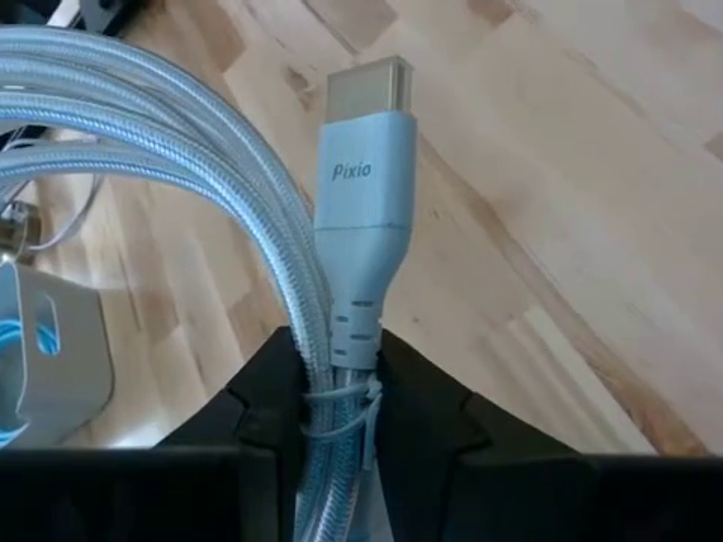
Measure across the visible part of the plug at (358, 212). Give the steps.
True size ≈ 1.8 cm
Endpoints: (317, 210), (411, 215)
Size in pixels = sqrt((411 - 317)^2 + (215 - 210)^2) = 94 px
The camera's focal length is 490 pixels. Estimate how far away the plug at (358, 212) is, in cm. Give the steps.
Distance = focal length * true size / size in pixels = 490 * 1.8 / 94 = 9.4 cm
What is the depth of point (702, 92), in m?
0.22
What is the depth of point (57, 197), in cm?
56.3
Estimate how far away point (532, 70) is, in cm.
26.8
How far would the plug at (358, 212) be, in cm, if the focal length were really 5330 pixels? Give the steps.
Distance = focal length * true size / size in pixels = 5330 * 1.8 / 94 = 102.1 cm
